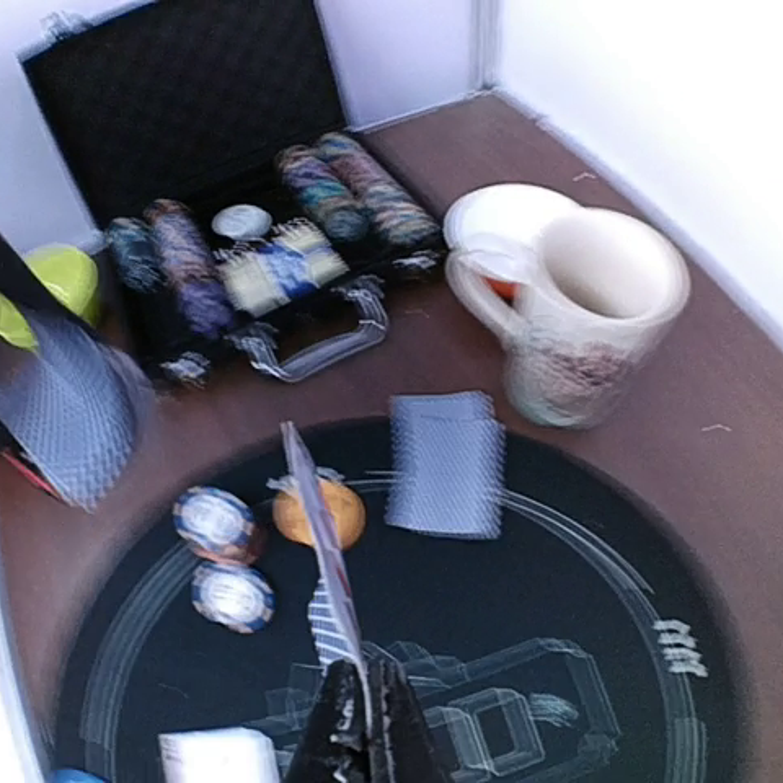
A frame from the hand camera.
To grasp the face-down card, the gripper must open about 0.078 m.
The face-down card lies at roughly 0.375 m from the camera.
